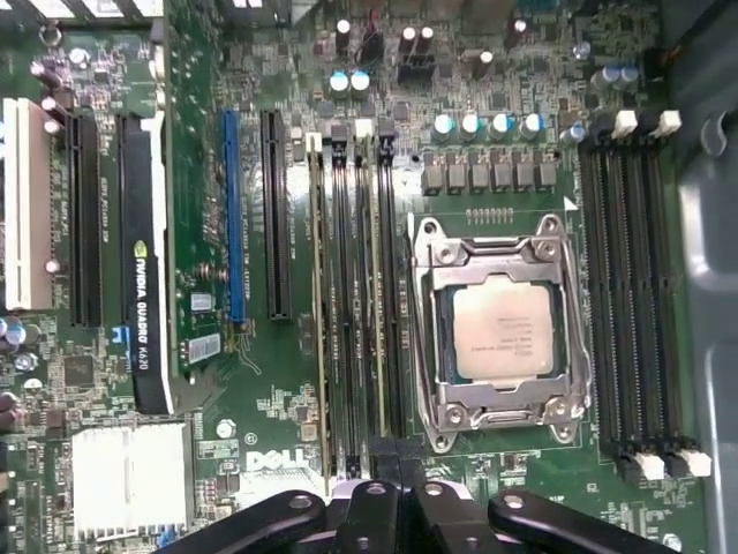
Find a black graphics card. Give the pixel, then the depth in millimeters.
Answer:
[144,278], 129 millimeters

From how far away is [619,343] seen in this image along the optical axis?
0.205 meters

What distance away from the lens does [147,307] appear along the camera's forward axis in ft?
0.422

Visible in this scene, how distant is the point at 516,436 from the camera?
20.2 centimetres

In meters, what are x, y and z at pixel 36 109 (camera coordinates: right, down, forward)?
(-0.137, -0.073, 0.188)

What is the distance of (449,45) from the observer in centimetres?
21.0

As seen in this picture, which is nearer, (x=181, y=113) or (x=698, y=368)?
(x=181, y=113)

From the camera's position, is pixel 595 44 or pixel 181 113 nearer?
pixel 181 113

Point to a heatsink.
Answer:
(128, 473)

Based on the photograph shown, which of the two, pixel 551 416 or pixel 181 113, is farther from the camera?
pixel 551 416

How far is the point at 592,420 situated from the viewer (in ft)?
0.671

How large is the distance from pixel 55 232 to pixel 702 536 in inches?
12.44

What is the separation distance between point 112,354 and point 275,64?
0.481ft

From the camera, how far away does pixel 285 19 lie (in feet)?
0.669

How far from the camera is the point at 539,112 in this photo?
0.691 ft

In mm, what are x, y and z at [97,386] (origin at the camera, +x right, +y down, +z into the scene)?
(-115, 44, 193)

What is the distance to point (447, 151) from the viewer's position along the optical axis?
207mm

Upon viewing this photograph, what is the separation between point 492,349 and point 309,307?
0.081m

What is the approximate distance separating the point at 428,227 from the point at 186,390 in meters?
0.120

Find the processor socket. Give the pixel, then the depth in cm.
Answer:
[498, 327], 19.7 cm
